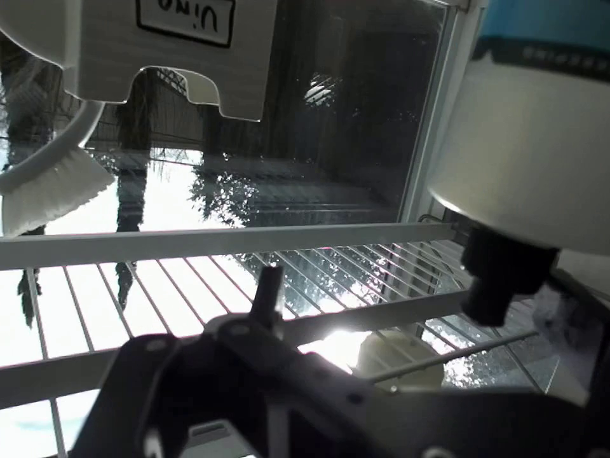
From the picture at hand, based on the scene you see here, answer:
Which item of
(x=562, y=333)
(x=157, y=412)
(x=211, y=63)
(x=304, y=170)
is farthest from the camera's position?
(x=304, y=170)

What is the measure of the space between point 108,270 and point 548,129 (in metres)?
0.375

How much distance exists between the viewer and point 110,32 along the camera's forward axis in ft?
0.841

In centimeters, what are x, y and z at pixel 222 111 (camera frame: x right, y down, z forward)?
(-5.4, -7.7, 30.6)

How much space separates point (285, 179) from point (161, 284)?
0.255 m

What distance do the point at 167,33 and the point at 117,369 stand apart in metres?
0.225

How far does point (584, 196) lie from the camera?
12.4 centimetres

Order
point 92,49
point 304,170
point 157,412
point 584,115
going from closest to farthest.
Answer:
point 157,412 < point 584,115 < point 92,49 < point 304,170

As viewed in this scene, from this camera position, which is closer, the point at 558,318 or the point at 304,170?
the point at 558,318

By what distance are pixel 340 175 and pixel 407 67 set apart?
0.577 ft

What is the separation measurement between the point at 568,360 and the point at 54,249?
0.381m

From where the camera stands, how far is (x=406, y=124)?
692mm

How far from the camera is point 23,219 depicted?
10.23 inches

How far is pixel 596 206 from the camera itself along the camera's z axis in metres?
0.124

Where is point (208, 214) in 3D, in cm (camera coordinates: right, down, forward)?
(-12.1, -1.8, 58.9)

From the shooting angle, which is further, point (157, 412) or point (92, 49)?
point (92, 49)

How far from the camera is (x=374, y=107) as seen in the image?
652mm

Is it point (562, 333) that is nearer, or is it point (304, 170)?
point (562, 333)

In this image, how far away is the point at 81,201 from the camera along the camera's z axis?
0.891 feet

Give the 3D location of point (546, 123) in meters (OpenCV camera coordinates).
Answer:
(0.065, -0.028, 0.123)

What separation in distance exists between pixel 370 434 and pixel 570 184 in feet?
0.300

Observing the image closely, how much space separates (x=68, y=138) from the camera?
26.7 cm

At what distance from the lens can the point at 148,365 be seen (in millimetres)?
100
